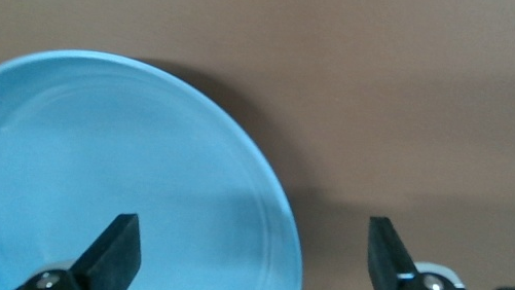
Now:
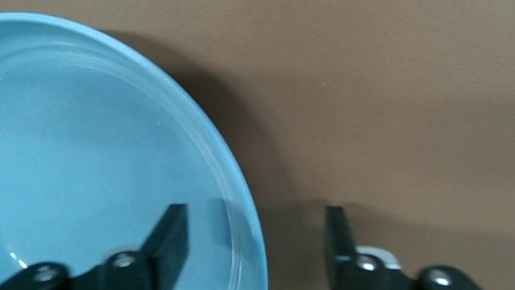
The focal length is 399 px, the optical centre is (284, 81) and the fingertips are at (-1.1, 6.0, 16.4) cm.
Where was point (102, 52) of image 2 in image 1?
[138, 78]
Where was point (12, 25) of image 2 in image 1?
[60, 60]
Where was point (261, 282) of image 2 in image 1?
[295, 255]
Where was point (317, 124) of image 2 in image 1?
[335, 121]
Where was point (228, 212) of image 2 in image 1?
[257, 198]
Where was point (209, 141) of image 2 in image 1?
[236, 141]
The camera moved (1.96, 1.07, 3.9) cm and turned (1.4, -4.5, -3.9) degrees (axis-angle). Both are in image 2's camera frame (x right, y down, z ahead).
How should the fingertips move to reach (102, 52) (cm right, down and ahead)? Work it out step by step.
In image 1: (138, 78)
Lens distortion: small
Without the rotation = (138, 78) rotated by (-1.4, 4.5, 3.9) degrees = (173, 79)
Shift in x = 173 − 102 = 71 px
Pixels from centre = 173 − 284 = -111 px
Depth = (focal length × move right − pixels from centre × move ahead) / shift = (399 × 1.96 − (-111) × 3.9) / 71 = (782.04 − (-432.9)) / 71 = 1214.94 / 71 = 17.1 cm
Right of the camera = (x − centre x) × depth / focal length = (102 − 284) × 17.1 / 399 = -7.8 cm
Down from the camera = (y − centre y) × depth / focal length = (52 − 81) × 17.1 / 399 = -1.2 cm
From the fingertips = (right, down, depth) − fingertips = (-7.8, -1.2, 17.1) − (-1.1, 6.0, 16.4) = (-6.7, -7.2, 0.7) cm
Between the fingers? no
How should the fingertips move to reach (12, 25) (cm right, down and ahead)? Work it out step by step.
In image 1: (60, 60)
Lens distortion: small
Without the rotation = (60, 60) rotated by (-1.4, 4.5, 3.9) degrees = (101, 57)
Shift in x = 101 − 12 = 89 px
Pixels from centre = 101 − 284 = -183 px
Depth = (focal length × move right − pixels from centre × move ahead) / shift = (399 × 1.96 − (-183) × 3.9) / 89 = (782.04 − (-713.7)) / 89 = 1495.74 / 89 = 16.8 cm
Right of the camera = (x − centre x) × depth / focal length = (12 − 284) × 16.8 / 399 = -11.5 cm
Down from the camera = (y − centre y) × depth / focal length = (25 − 81) × 16.8 / 399 = -2.4 cm
From the fingertips = (right, down, depth) − fingertips = (-11.5, -2.4, 16.8) − (-1.1, 6.0, 16.4) = (-10.4, -8.4, 0.4) cm
Between the fingers? no
